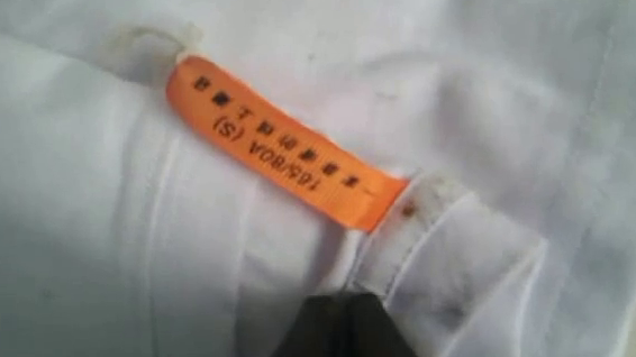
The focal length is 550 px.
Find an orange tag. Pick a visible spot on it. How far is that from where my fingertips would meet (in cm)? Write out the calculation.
Where the fingertips would meet: at (345, 340), depth ≈ 12.0 cm
Orange tag: at (285, 144), depth ≈ 11.1 cm
Ahead = object depth - fingertip depth = 11.1 - 12.0 = -0.9 cm
Right of the fingertips ≈ -1.2 cm
Down from the fingertips ≈ -4.2 cm
Straight-line distance = √(ahead² + right² + down²) = √((-0.9)² + (-1.2)² + (-4.2)²) = 4.5 cm
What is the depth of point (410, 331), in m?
0.12
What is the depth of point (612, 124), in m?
0.12
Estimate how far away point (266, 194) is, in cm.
11.8
